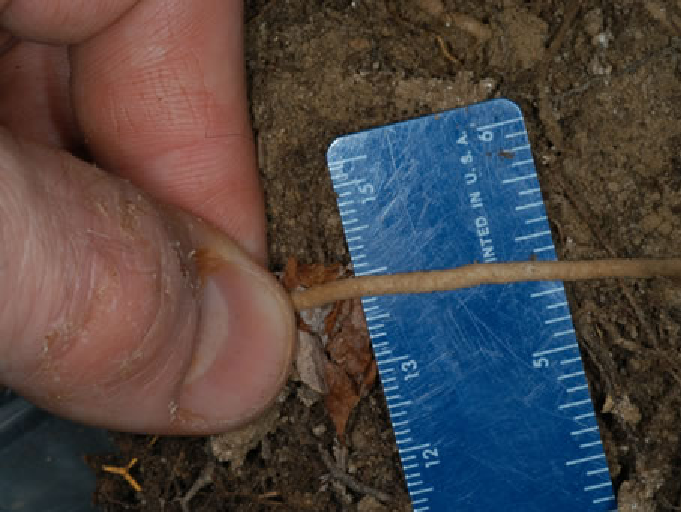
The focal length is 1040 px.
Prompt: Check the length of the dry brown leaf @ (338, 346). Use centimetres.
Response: 2.0

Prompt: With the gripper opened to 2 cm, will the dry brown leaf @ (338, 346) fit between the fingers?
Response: Yes.

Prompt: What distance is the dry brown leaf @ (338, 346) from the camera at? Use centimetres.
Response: 11.8

